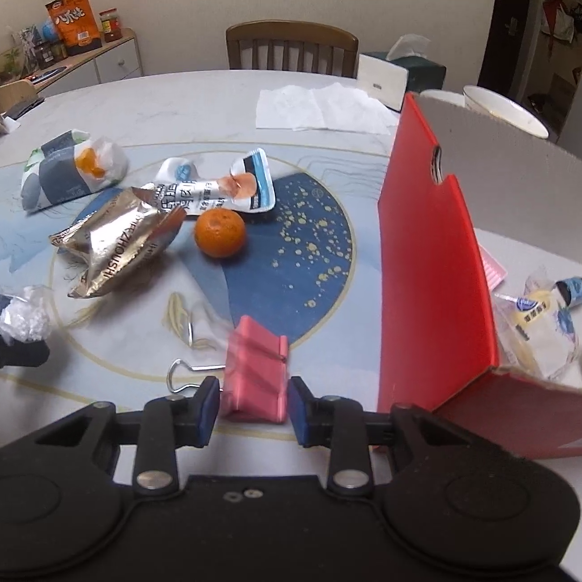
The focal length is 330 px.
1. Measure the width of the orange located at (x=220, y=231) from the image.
My estimate is 3.4 cm.
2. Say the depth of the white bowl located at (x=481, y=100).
27.2 cm or so.
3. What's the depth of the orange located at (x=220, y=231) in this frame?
Close to 21.5 cm.
